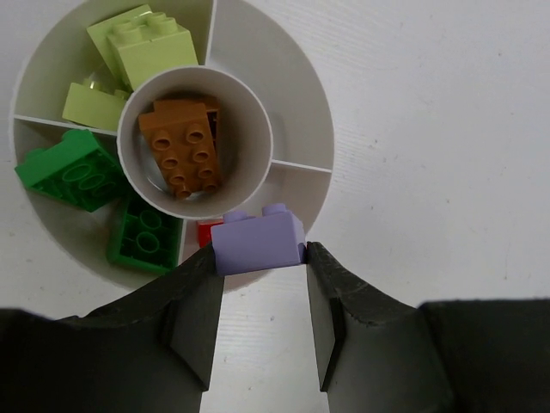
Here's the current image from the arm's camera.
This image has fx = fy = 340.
With depth measured from the camera, does `depth(the purple brick seen at (249, 244)) < depth(the red lego seen at (201, 232))` hold?
Yes
If the purple brick seen at (249, 244) gets picked up only if it is not farther from the camera than the red lego seen at (201, 232), does the purple brick seen at (249, 244) get picked up?
Yes
